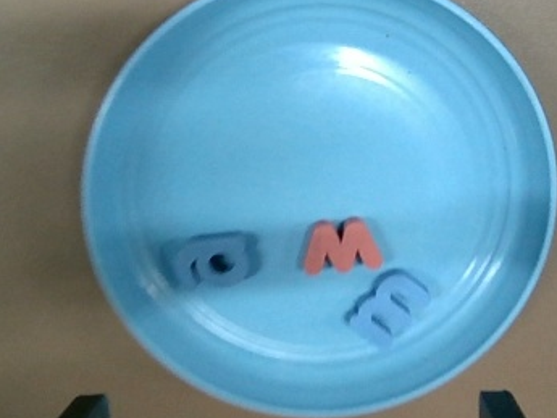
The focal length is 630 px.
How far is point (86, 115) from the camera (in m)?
0.271
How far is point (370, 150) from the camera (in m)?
0.276
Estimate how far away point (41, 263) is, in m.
0.287
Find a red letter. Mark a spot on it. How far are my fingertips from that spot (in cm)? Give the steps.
Where the fingertips would meet: at (296, 401), depth ~ 16.4 cm
Red letter: at (341, 247), depth ~ 28.2 cm
Ahead = object depth - fingertip depth = 28.2 - 16.4 = 11.8 cm
Right of the fingertips ~ 1.3 cm
Down from the fingertips ~ -2.6 cm
Straight-line distance = sqrt(ahead**2 + right**2 + down**2) = sqrt(11.8**2 + 1.3**2 + (-2.6)**2) = 12.2 cm
